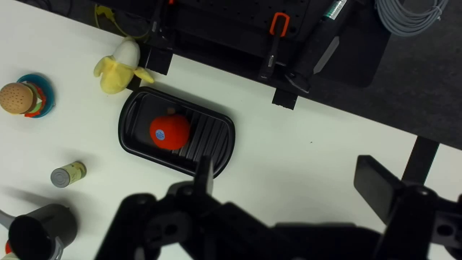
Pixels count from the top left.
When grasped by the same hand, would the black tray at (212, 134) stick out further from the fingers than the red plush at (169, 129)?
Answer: yes
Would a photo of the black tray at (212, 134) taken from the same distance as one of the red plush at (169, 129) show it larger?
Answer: yes
